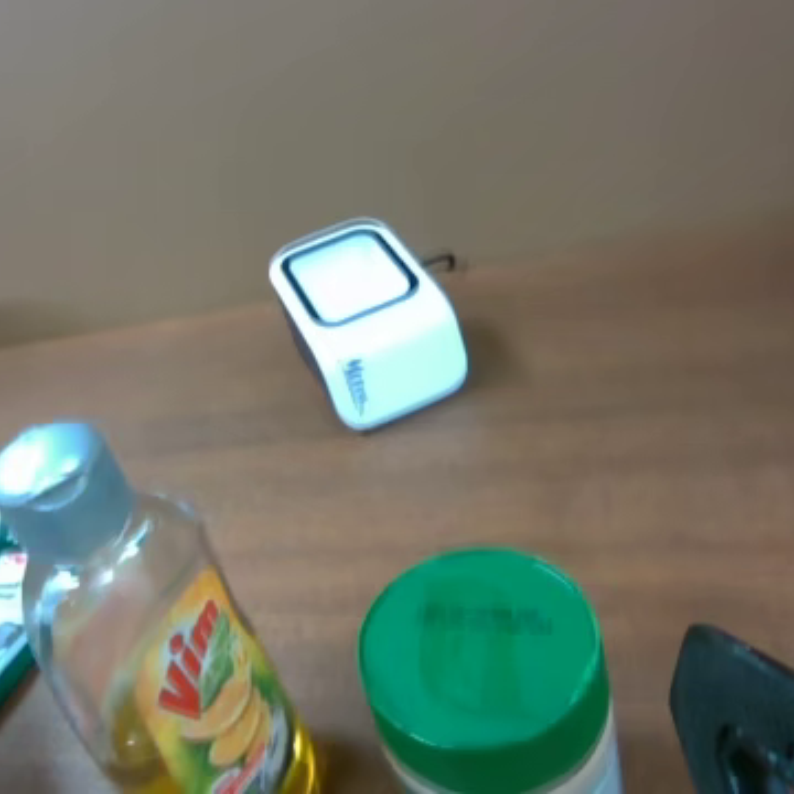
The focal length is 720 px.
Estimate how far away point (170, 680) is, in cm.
19.5
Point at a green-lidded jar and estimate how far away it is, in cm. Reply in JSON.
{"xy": [484, 680], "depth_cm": 18.3}
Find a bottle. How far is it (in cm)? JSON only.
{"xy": [151, 660], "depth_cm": 19.0}
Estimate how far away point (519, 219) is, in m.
0.585
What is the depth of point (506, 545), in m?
0.334
